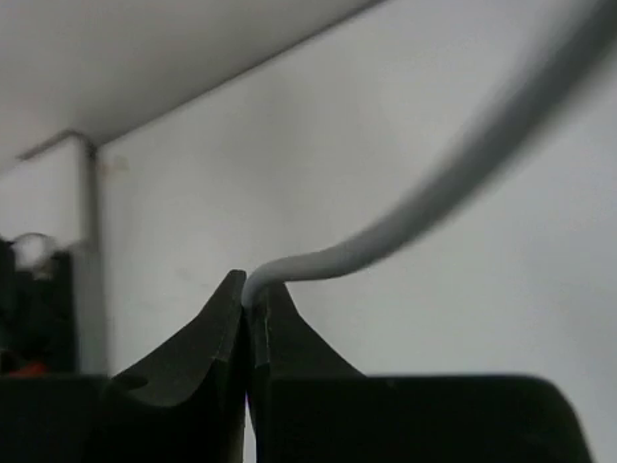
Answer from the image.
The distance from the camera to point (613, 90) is 472 millimeters.
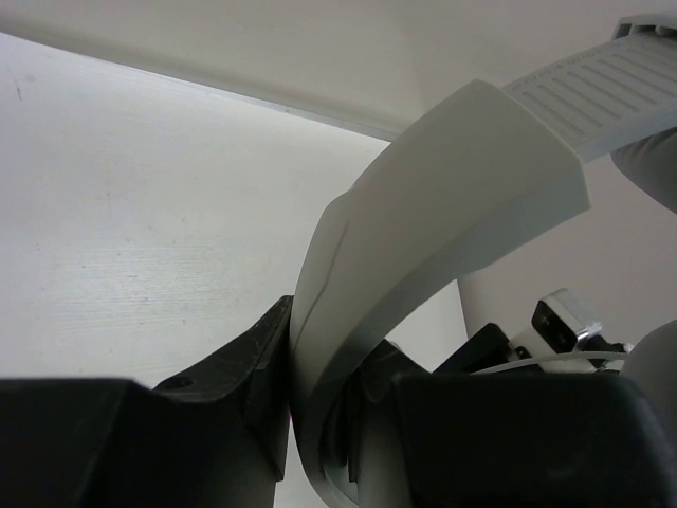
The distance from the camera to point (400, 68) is 672 millimeters.
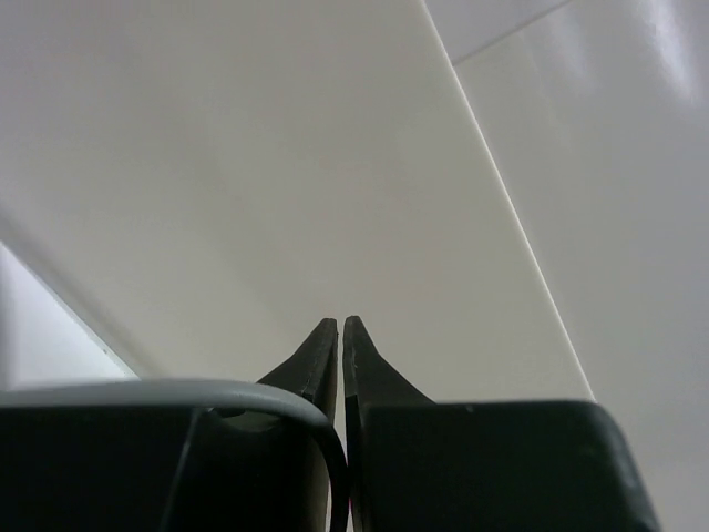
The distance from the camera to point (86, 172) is 482 millimeters.
